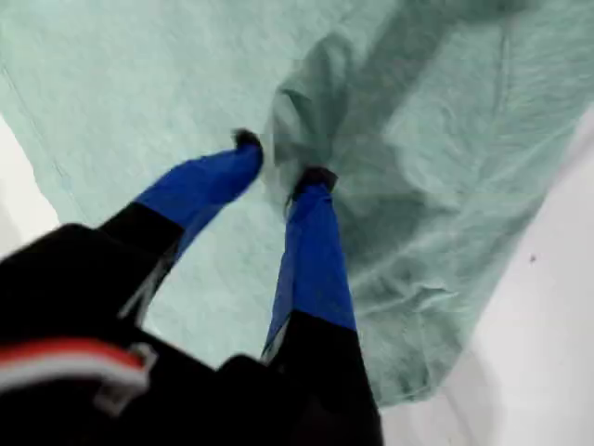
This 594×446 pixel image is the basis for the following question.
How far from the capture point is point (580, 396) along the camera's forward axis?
9.38 inches

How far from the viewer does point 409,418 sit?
28.7cm
